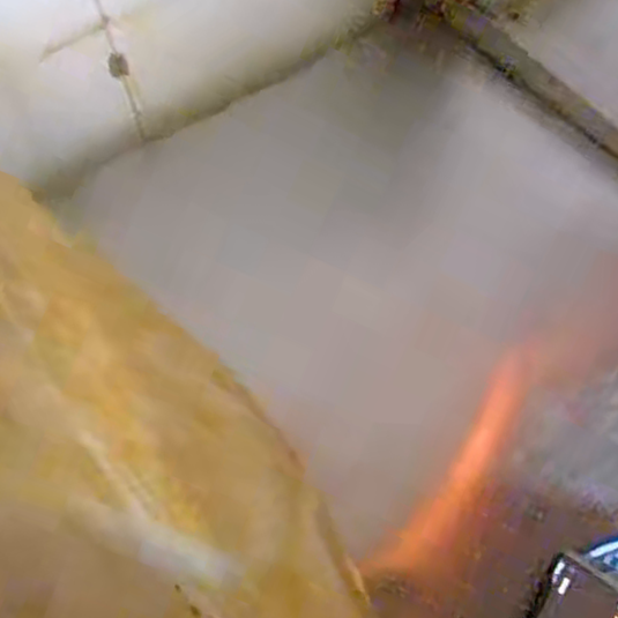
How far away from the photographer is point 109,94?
0.773 metres

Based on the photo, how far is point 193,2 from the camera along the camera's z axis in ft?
2.494

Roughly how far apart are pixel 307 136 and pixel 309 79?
5.6 centimetres

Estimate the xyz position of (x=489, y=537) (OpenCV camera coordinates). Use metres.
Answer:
(0.133, 0.168, 0.578)

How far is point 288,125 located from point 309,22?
0.099m

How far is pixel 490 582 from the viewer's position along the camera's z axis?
1.820 ft

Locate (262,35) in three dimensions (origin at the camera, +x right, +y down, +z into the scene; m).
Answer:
(-0.044, -0.264, 0.801)

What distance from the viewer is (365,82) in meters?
0.826

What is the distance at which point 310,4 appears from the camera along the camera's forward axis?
2.602 feet

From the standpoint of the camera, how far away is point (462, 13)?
2.677 feet

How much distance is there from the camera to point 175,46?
77.8 cm

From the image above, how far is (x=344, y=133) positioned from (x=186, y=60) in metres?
0.168

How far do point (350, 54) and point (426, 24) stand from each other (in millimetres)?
82

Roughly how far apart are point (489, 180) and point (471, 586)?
41.2cm

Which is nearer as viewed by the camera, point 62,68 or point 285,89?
point 62,68

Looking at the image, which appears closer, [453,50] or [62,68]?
[62,68]

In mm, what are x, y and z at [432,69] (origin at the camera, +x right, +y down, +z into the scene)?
(127, -243, 830)

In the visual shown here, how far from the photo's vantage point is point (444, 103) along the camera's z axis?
32.82 inches

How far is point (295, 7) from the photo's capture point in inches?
31.14

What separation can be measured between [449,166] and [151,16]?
0.314 m
